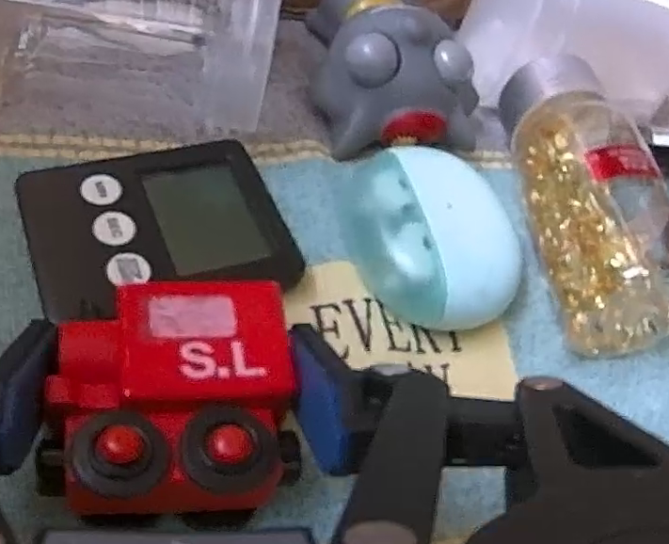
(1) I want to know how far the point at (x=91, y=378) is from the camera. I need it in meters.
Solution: Estimated at 0.125 meters.
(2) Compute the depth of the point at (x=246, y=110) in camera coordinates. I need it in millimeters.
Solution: 196 millimeters or so.
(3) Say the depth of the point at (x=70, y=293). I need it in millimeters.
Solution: The camera is 160 millimeters from the point at (x=70, y=293).
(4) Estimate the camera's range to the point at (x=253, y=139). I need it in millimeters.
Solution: The depth is 217 millimeters.
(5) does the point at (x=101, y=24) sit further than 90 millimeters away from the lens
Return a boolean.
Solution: true
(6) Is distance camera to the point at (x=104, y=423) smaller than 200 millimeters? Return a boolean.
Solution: true
